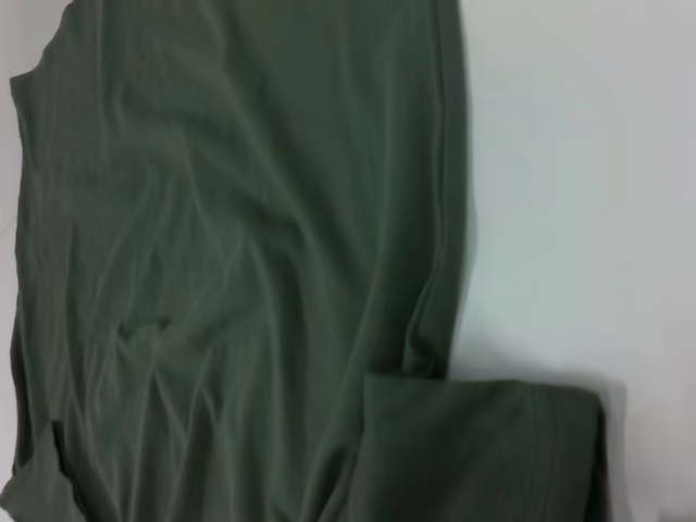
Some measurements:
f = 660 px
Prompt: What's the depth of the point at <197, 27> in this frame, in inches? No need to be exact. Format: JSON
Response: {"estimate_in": 16}

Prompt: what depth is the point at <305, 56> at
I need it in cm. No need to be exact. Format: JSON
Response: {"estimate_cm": 32}

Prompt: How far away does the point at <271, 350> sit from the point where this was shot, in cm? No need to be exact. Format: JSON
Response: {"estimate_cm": 31}

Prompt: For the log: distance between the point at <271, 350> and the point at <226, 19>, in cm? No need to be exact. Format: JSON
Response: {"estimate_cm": 20}

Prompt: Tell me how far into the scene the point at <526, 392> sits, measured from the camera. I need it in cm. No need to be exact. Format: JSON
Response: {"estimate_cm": 21}

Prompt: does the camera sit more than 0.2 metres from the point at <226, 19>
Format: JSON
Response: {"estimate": true}

